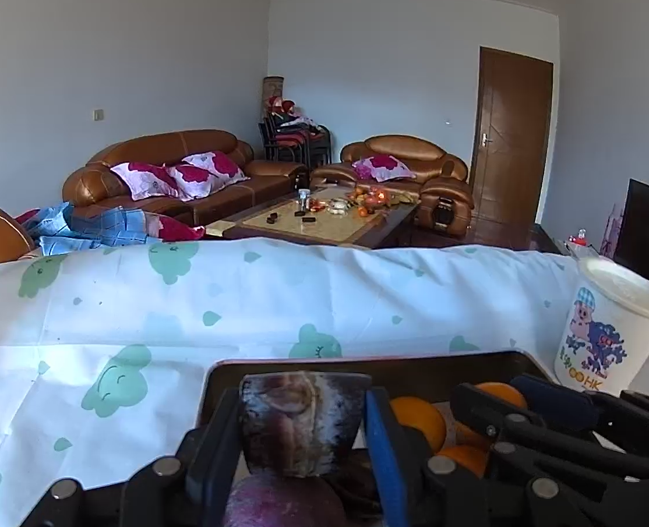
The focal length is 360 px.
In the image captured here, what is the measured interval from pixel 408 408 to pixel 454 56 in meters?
4.445

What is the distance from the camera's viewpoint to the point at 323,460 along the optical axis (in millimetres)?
103

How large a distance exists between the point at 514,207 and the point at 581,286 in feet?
13.990

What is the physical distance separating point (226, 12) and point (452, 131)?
2931 mm

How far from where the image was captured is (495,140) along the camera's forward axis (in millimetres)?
3704

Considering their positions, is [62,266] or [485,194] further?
[485,194]

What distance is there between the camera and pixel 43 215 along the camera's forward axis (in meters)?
1.054

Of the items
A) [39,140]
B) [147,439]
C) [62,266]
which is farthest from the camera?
[39,140]

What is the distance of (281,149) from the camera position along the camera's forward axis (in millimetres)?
3913

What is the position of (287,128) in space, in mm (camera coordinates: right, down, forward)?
(-408, -1571, 3926)

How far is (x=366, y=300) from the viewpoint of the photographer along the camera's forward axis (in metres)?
0.279

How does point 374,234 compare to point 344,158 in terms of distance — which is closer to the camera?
point 374,234

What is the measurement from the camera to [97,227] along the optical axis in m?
1.212

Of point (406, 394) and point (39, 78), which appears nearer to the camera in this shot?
point (406, 394)

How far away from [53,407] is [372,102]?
4.397m

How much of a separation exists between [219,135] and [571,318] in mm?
3566

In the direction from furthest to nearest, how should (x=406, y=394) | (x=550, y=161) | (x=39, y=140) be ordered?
(x=550, y=161) > (x=39, y=140) > (x=406, y=394)

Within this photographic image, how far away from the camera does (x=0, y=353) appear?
203 millimetres

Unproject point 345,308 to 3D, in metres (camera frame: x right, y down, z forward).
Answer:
(0.016, 0.035, 0.275)

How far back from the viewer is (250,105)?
4.041m

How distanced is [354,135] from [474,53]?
1857 mm

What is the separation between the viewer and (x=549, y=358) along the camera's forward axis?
0.895ft

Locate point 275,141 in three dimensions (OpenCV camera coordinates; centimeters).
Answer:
(-54.4, -140.5, 390.2)
